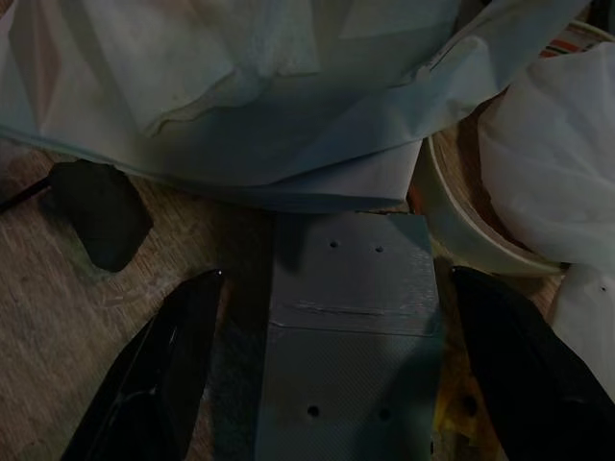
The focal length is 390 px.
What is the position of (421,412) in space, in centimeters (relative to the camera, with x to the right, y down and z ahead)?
(2.7, 4.5, 9.5)

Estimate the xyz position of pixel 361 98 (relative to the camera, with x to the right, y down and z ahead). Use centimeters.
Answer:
(1.3, -3.2, 9.7)

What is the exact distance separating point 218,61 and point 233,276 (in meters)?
0.06

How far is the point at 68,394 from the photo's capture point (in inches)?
4.12

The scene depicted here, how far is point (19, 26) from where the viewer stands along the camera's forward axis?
0.12 m

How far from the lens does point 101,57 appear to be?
114mm

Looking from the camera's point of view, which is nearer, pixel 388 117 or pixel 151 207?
pixel 388 117

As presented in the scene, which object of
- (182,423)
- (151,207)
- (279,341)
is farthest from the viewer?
(151,207)

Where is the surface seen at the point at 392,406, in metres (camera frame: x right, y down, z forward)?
(0.020, 0.044, 0.094)

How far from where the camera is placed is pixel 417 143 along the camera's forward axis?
3.48 inches

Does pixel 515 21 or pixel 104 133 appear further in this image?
pixel 104 133

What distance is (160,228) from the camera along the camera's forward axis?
0.12 meters

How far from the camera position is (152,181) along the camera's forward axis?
123mm

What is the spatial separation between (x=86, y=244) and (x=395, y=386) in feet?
0.30

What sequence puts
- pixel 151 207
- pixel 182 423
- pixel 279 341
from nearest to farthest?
pixel 182 423
pixel 279 341
pixel 151 207

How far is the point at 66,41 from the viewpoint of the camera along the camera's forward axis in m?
0.12

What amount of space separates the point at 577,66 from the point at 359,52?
0.181ft

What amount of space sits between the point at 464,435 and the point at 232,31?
0.13m

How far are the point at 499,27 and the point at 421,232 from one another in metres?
0.06

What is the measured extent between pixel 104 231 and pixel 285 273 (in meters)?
0.05

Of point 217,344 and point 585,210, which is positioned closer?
point 585,210

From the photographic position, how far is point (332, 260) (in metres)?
0.11

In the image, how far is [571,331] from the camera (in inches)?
3.72
